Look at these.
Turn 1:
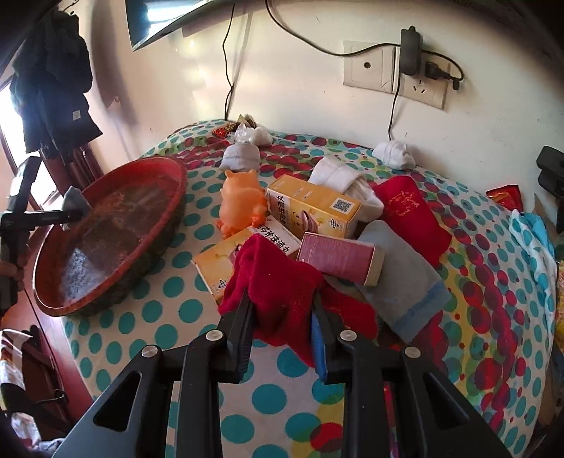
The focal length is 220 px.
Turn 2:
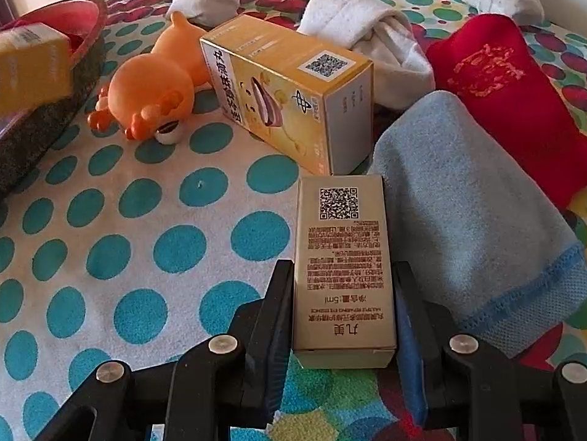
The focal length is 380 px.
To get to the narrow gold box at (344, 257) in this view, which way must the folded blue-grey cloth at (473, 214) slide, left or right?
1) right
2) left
2
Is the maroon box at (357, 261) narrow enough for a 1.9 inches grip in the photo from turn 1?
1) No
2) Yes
2
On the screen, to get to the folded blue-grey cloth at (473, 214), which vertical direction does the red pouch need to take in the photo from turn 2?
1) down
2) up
1
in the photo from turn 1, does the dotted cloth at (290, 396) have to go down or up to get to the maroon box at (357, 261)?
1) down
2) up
2
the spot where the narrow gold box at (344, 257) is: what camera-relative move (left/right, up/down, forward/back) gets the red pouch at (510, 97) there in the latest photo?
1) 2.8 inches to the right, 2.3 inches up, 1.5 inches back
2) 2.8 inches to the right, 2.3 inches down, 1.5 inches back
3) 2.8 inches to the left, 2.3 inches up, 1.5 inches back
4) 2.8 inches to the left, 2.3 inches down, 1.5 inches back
4
